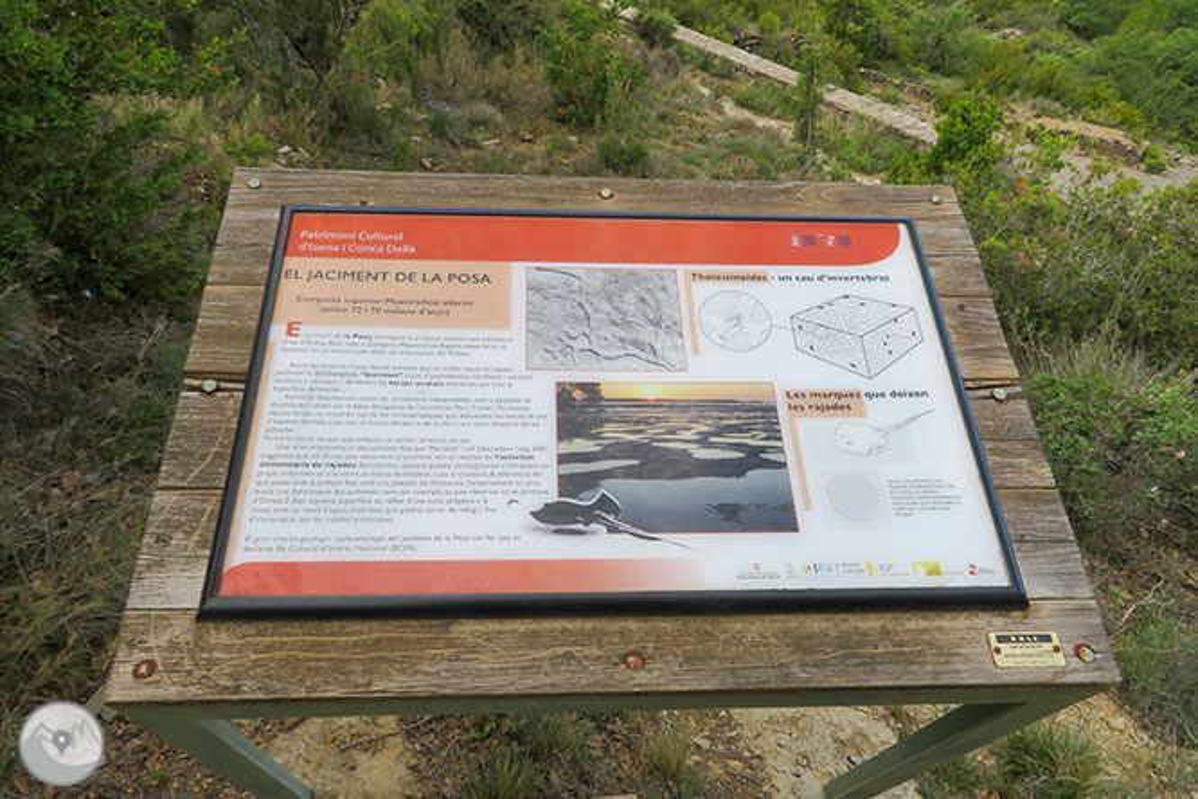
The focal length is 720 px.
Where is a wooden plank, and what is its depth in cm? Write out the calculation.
Position in the image: (583, 652)
Endpoints: (116, 659), (1108, 645)
Apparent span = √((1108 - 116)² + (659 - 645)²) = 992 px
Real span ≈ 119.3 cm
Distance = focal length · real span / apparent span = 720 · 119.3 / 992 = 86.6 cm
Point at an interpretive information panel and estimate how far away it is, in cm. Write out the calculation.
Position in the image: (598, 416)
Endpoints: (245, 416), (972, 423)
Apparent span = √((972 - 245)² + (423 - 416)²) = 727 px
Real span ≈ 96.8 cm
Distance = focal length · real span / apparent span = 720 · 96.8 / 727 = 95.9 cm
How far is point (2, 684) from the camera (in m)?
1.28
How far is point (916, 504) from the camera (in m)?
0.94
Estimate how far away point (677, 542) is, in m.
0.90
